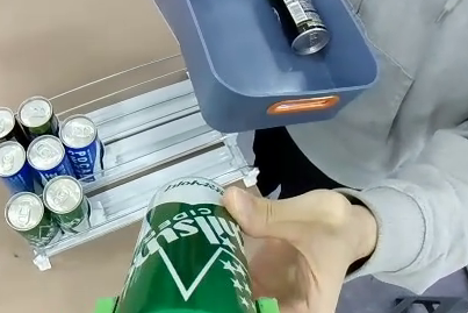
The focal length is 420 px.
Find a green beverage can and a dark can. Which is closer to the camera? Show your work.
Green beverage can: at (28, 217), depth ≈ 50.6 cm
Dark can: at (307, 31), depth ≈ 44.9 cm
Comparison: 44.9 < 50.6
Answer: dark can
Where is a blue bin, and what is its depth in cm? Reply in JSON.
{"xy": [237, 30], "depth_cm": 49.6}
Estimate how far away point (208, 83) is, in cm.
38.8
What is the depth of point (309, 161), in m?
0.762
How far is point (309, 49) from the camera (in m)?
0.478
